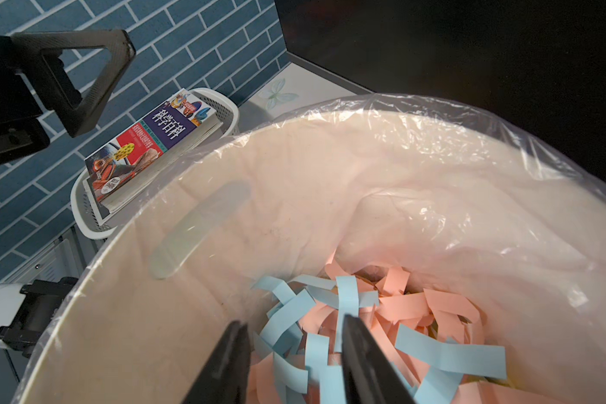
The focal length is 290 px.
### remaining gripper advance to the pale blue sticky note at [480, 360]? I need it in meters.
0.063

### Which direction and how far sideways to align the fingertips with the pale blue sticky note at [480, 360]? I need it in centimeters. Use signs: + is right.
13.5

